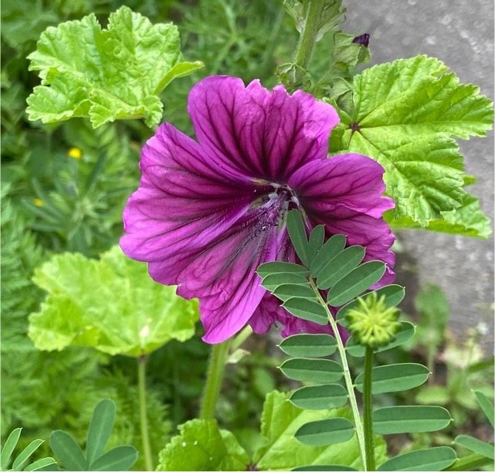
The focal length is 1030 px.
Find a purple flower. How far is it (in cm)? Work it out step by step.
Position in the image: (248, 200)
Edge pixels: (138, 260), (337, 122)
Size in pixels = √((337 - 138)² + (260 - 122)²) = 242 px
Physical size ≈ 5.2 cm
Distance = focal length × physical size / size in pixels = 1030 × 5.2 / 242 = 22.1 cm
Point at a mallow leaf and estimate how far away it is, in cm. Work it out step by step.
Position in the image: (105, 69)
Edge pixels: (29, 96), (200, 62)
Size in pixels = √((200 - 29)² + (96 - 62)²) = 174 px
Physical size ≈ 4.4 cm
Distance = focal length × physical size / size in pixels = 1030 × 4.4 / 174 = 26.0 cm
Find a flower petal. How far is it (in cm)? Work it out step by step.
Position in the image: (260, 126)
Edge pixels: (188, 109), (327, 143)
Size in pixels = √((327 - 188)² + (143 - 109)²) = 143 px
Physical size ≈ 3.0 cm
Distance = focal length × physical size / size in pixels = 1030 × 3.0 / 143 = 21.6 cm
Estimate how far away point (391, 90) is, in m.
0.233
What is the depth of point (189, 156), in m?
0.217
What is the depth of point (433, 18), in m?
0.277
